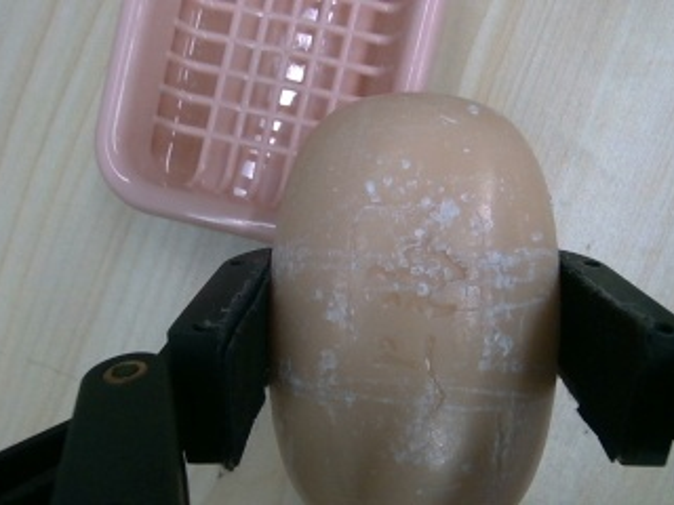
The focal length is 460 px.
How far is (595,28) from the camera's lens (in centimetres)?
14.2

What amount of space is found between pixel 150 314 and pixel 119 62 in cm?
8.1

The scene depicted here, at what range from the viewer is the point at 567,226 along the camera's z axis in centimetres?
14.4

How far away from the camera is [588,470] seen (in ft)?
0.478

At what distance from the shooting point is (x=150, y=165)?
0.453ft

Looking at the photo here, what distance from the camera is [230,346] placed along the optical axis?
0.070 meters

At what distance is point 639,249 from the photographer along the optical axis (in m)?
0.142

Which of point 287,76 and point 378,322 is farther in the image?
point 287,76

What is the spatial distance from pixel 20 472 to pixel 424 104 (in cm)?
8.4

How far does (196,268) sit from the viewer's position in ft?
0.524

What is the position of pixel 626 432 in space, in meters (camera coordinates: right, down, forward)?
(0.045, 0.028, 0.068)

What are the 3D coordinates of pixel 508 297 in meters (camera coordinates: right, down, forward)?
(0.029, 0.008, 0.075)

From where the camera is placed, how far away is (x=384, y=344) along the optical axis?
7.4 centimetres

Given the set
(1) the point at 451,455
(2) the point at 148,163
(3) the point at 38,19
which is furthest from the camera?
(3) the point at 38,19

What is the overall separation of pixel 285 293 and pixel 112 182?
0.075 m

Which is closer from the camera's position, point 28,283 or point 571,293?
point 571,293

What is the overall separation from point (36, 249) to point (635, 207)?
204mm

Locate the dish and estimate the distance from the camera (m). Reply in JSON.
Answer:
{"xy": [239, 95], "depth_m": 0.144}
